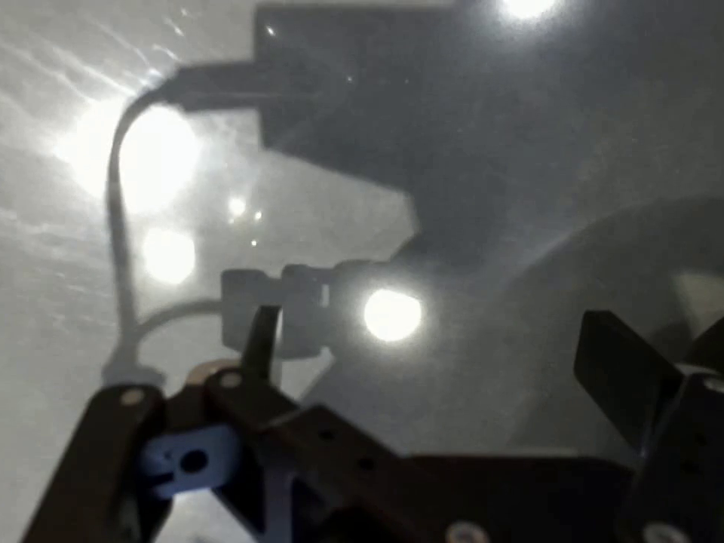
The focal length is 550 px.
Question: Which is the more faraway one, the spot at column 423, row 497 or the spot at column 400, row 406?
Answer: the spot at column 400, row 406

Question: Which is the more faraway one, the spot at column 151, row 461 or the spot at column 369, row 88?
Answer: the spot at column 369, row 88

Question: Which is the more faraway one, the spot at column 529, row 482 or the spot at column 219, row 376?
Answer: the spot at column 219, row 376

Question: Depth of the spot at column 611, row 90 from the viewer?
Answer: 20.2 cm

